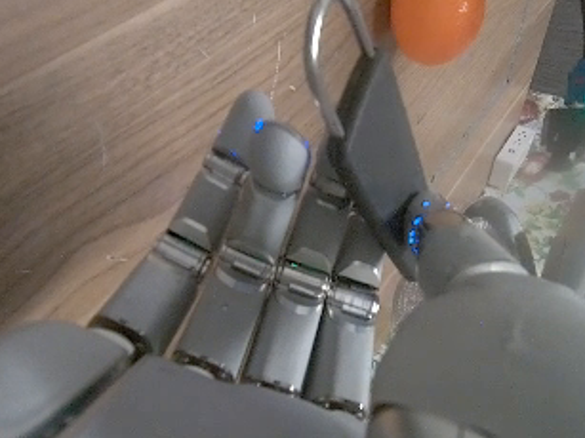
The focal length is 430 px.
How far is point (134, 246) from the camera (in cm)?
23.3
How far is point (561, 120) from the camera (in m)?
0.295
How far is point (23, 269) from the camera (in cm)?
18.8
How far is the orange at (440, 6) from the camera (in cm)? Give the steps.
Physical size: about 6.9 cm
Endpoints: (389, 6), (484, 6)
Apparent size = 484 - 389 = 95 px
Depth = focal length * physical size / apparent size = 430 * 6.9 / 95 = 31.2 cm
